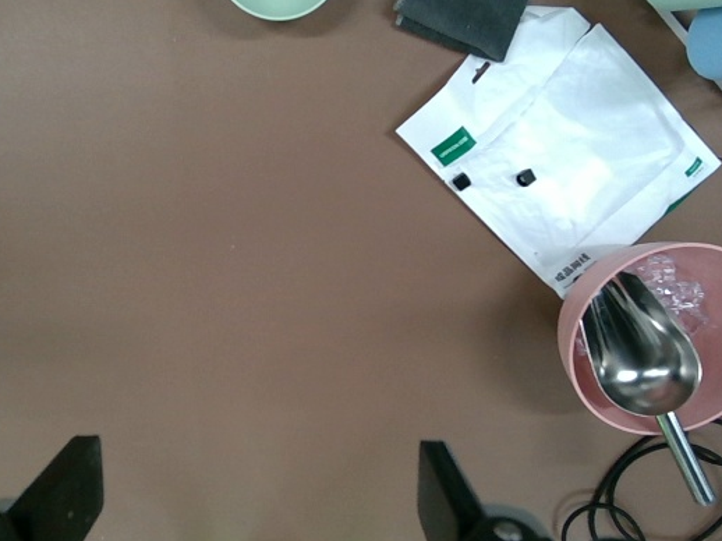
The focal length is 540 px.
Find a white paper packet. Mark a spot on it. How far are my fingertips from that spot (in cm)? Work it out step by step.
Where the fingertips would meet: pixel (265, 452), depth ≈ 16.4 cm
White paper packet: pixel (570, 113), depth ≈ 53.8 cm
Ahead = object depth − fingertip depth = 53.8 − 16.4 = 37.4 cm
Right of the fingertips ≈ 28.2 cm
Down from the fingertips ≈ -20.3 cm
Straight-line distance = √(ahead² + right² + down²) = √(37.4² + 28.2² + (-20.3)²) = 51.0 cm
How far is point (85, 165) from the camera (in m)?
0.557
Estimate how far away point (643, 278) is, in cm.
56.5
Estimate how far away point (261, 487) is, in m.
0.659
